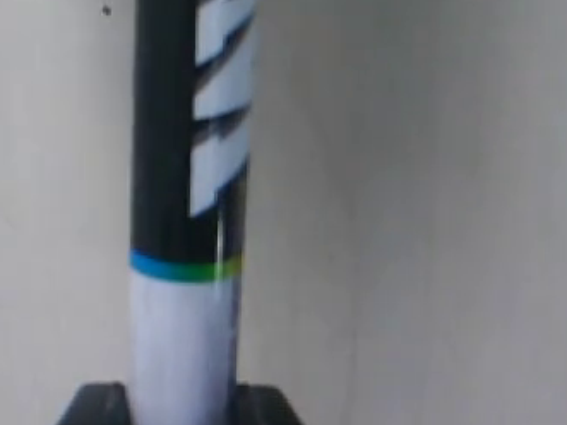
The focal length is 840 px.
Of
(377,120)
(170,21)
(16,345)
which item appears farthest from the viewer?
(16,345)

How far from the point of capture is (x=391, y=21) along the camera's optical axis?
144 millimetres

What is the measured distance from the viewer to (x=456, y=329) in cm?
15.6

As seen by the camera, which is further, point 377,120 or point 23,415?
point 23,415

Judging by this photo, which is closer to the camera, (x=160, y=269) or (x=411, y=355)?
(x=160, y=269)

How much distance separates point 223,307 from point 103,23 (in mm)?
76

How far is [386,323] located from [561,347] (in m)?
0.03

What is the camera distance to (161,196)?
92 mm

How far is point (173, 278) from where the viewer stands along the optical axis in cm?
9.4

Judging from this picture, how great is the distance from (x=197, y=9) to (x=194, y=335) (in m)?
0.04

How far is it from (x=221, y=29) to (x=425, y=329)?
0.284 ft

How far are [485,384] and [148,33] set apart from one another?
0.327 feet

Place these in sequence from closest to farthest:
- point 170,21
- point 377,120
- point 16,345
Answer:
point 170,21 < point 377,120 < point 16,345

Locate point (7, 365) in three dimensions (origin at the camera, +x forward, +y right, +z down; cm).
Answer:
(17.5, -5.9, 3.3)

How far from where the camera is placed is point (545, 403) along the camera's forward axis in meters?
0.16

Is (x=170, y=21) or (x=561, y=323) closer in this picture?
(x=170, y=21)

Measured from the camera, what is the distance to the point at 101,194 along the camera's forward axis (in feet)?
0.53

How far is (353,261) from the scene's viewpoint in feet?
0.51

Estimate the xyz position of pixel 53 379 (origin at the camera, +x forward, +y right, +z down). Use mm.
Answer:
(174, -48, 35)

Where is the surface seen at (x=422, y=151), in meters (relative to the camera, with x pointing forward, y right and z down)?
(0.149, 0.023, -0.010)

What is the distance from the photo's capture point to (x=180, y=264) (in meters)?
0.09

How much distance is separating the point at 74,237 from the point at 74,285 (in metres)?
0.01

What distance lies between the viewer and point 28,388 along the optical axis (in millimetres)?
175
